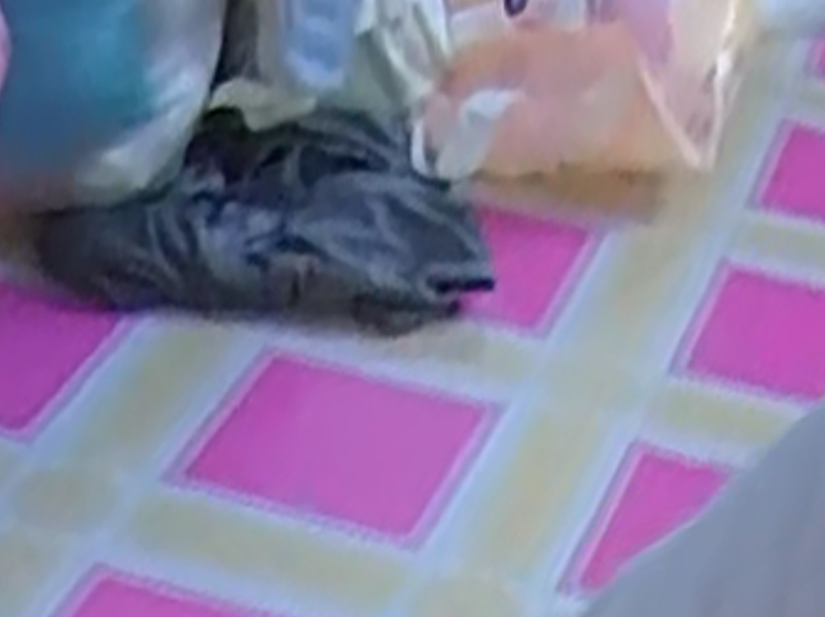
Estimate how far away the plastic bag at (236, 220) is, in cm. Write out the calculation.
Edge pixels: (36, 223), (493, 263)
Actual size ~ 30.4 cm
Size in pixels = sqrt((493 - 36)**2 + (263 - 223)**2) = 459 px
Focal length ~ 1900 px
Distance from the camera = focal length * actual size / size in pixels = 1900 * 30.4 / 459 = 125.8 cm
